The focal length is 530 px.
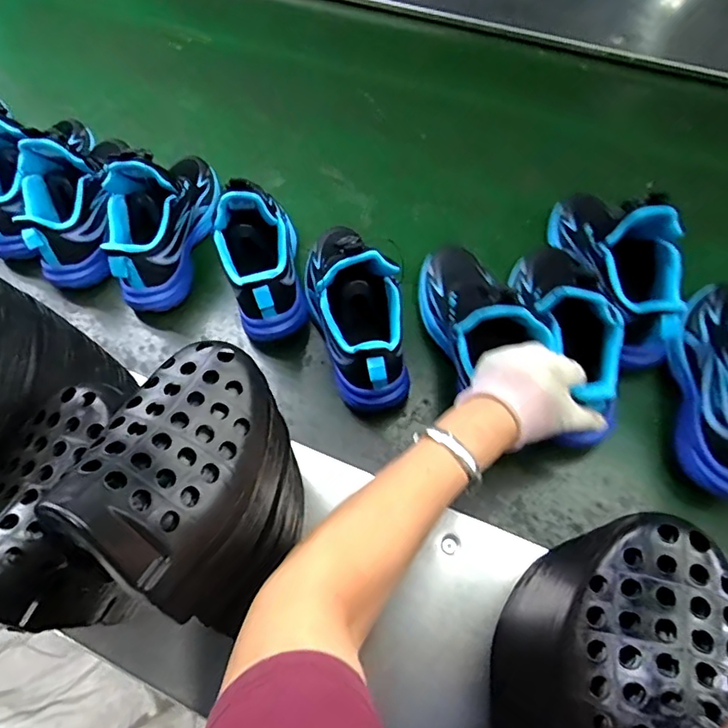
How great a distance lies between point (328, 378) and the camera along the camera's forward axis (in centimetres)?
59.2

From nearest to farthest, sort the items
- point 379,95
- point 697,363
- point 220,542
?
point 220,542 < point 697,363 < point 379,95

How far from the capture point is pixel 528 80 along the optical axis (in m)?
1.024

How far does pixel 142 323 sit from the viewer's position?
644mm

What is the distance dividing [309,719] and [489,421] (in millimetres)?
262

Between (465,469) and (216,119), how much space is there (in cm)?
73.4

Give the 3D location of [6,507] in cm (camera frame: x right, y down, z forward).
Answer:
(-21.6, 8.7, 31.7)

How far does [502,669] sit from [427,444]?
0.663 feet

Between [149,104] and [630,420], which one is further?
[149,104]

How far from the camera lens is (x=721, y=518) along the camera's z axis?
1.711 feet

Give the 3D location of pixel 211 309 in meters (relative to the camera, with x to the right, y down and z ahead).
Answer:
(-0.187, -0.067, 0.646)

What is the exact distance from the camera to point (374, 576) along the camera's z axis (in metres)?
0.307

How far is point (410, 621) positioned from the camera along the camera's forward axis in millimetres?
454

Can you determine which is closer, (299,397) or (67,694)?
(299,397)

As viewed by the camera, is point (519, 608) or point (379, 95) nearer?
point (519, 608)

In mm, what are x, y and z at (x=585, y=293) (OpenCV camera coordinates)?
(196, -63, 467)

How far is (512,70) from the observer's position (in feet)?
3.310

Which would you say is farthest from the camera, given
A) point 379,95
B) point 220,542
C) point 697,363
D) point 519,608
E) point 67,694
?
point 379,95

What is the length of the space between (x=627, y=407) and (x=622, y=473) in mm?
71

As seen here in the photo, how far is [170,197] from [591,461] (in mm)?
543

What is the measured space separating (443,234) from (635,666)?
514mm

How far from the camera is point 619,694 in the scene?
25.3 cm

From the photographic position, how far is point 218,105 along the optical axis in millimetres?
867
